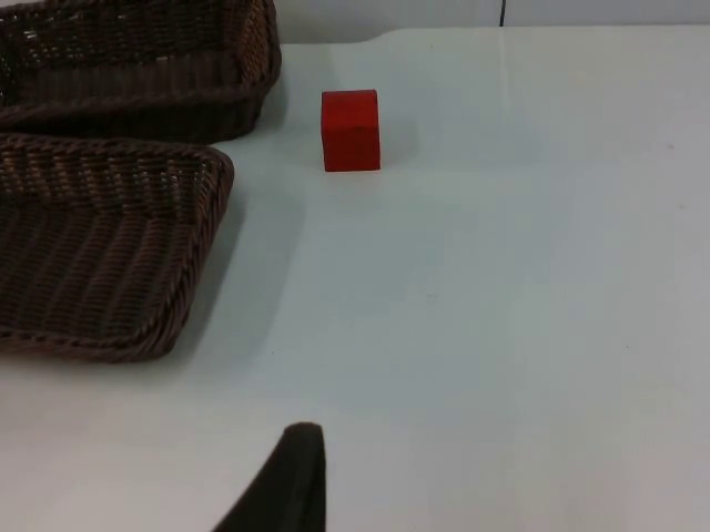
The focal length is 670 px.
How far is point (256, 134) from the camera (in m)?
0.632
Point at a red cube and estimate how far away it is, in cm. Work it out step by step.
Location: (352, 132)
Edges: (348, 91), (352, 171)
Size in pixels = sqrt((352 - 348)^2 + (171 - 91)^2) = 80 px
Real size ≈ 6.7 cm
Depth = focal length * real size / size in pixels = 670 * 6.7 / 80 = 56.1 cm
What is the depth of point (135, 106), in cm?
55.7
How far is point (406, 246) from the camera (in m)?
0.532
